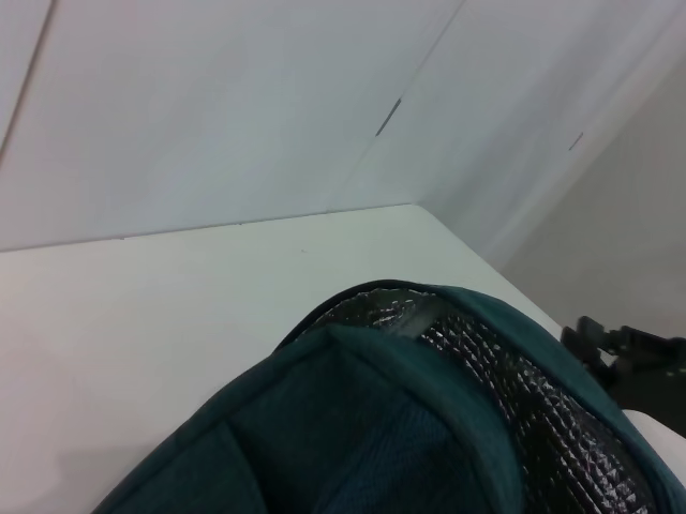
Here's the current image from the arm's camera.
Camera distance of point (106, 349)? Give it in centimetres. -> 40.1 centimetres
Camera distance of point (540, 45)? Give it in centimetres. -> 80.8 centimetres
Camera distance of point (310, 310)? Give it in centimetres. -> 56.0 centimetres
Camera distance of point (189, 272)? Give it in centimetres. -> 50.7 centimetres
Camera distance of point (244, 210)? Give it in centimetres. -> 58.9 centimetres
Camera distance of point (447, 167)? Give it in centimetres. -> 88.9 centimetres
